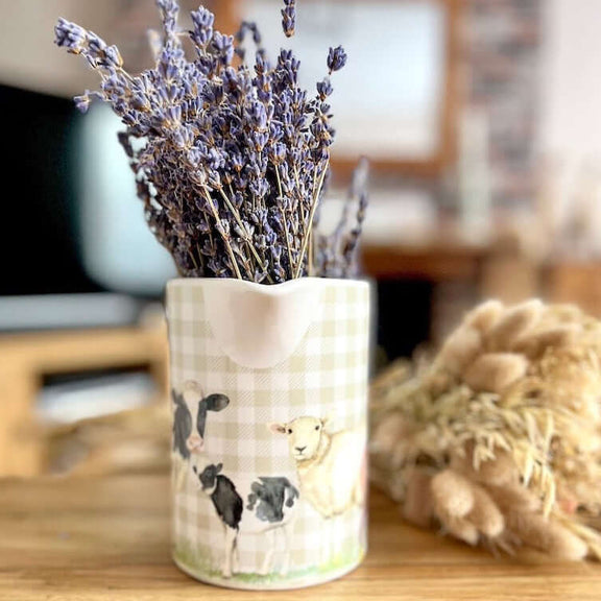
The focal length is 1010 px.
**Question:** To pick up the jug spout located at (260, 318), how wide is it across?
Options: 440 mm | 45 mm | 206 mm | 96 mm
**Answer:** 45 mm

**Question:** Along the viewing direction, how far away is the jug spout located at (260, 318)?
Options: 920 mm | 413 mm | 617 mm
**Answer:** 413 mm

